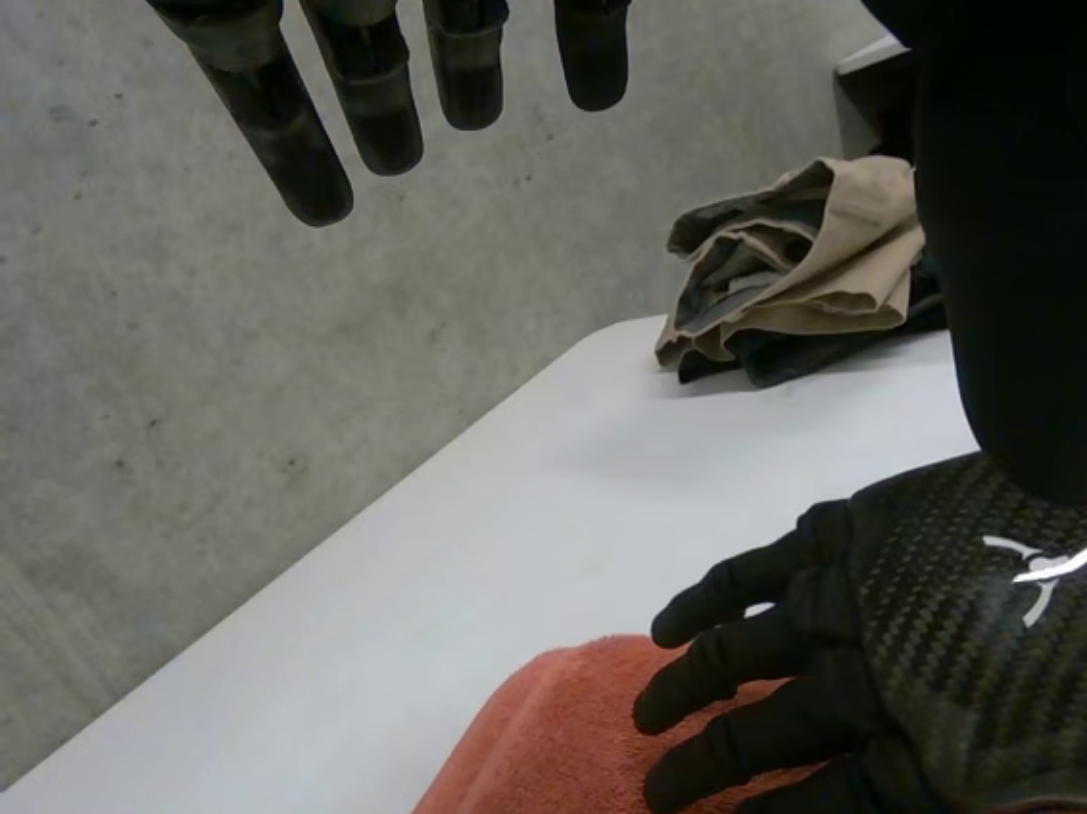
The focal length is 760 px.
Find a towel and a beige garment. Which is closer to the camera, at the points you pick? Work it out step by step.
Towel: at (548, 768), depth ≈ 27.2 cm
Beige garment: at (809, 256), depth ≈ 54.3 cm
Comparison: 27.2 < 54.3
Closer to the camera: towel
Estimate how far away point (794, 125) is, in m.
1.469
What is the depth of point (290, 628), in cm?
55.5
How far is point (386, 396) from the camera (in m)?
0.760
